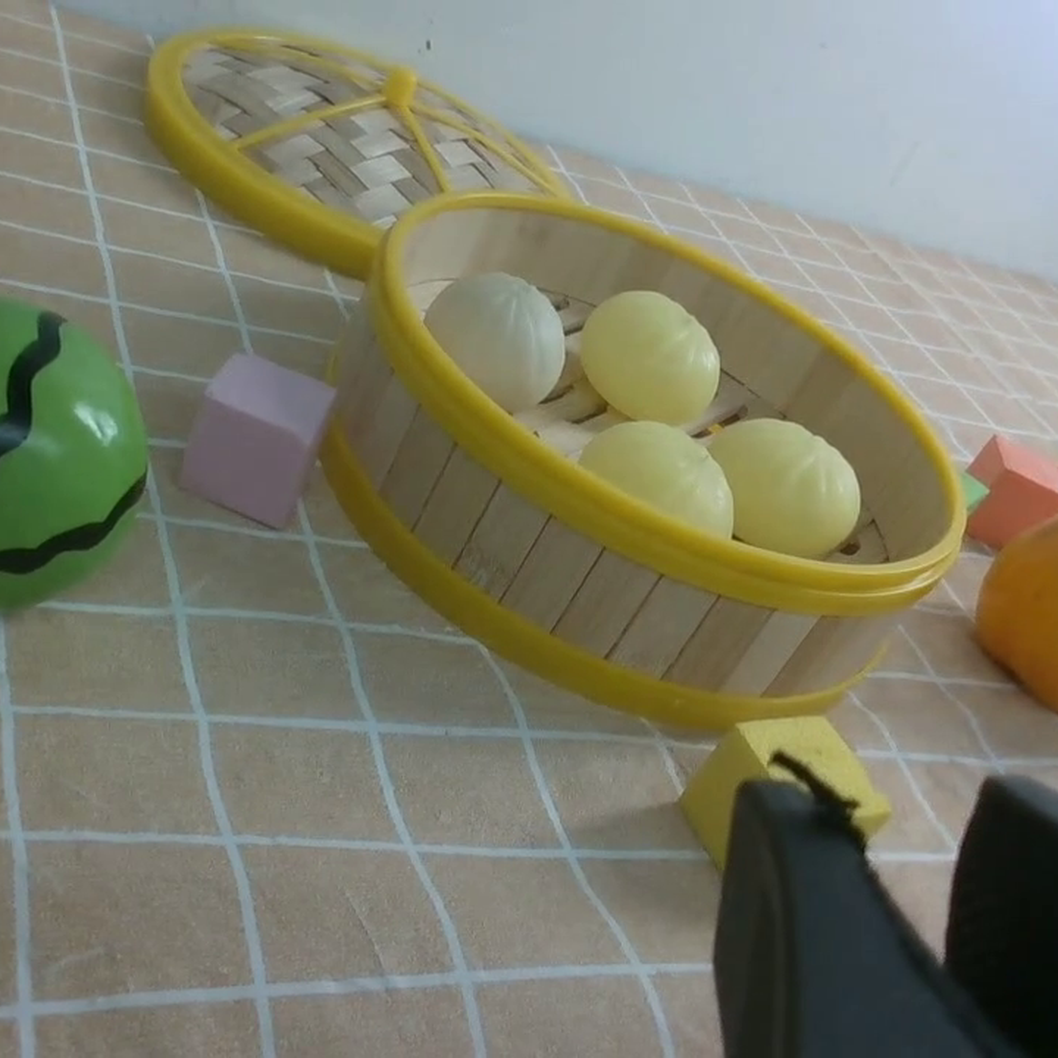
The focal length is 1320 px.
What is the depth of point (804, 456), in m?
0.449
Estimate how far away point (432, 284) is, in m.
0.491
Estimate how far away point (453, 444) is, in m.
0.387
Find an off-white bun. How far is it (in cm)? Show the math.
Location: (497, 338)
Edges: (453, 283), (556, 386)
Size in the image = √((556 - 453)² + (386 - 283)²) = 146 px
Actual size ≈ 4.9 cm
Depth = focal length · actual size / size in the image = 1320 · 4.9 / 146 = 44.3 cm
